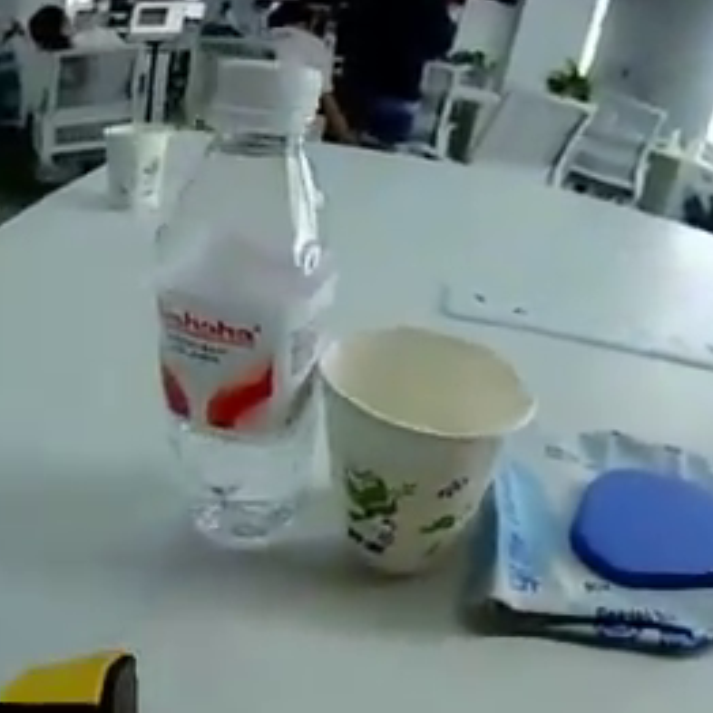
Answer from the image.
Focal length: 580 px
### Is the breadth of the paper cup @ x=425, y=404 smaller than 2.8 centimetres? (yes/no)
No

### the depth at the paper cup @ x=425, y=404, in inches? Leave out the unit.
9.2

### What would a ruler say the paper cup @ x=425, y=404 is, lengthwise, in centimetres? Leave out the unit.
8.7

